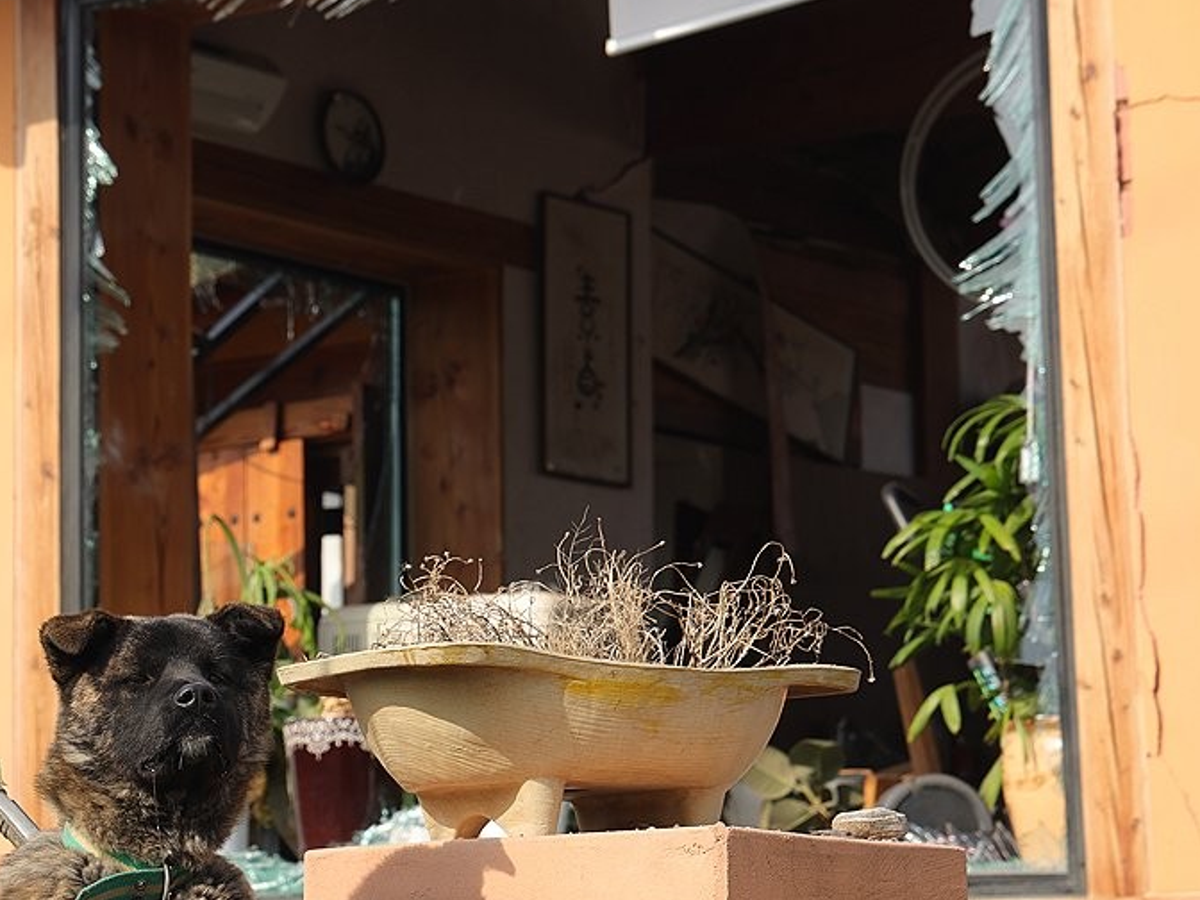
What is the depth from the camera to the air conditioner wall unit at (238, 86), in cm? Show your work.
Opposite edges: (191, 91), (286, 91)
True size parallel to the image plane ≈ 28.3 cm
Size in pixels = 286 - 191 = 95 px
Focal length ≈ 2490 px
Depth = focal length · true size / size in pixels = 2490 · 28.3 / 95 = 741.8 cm
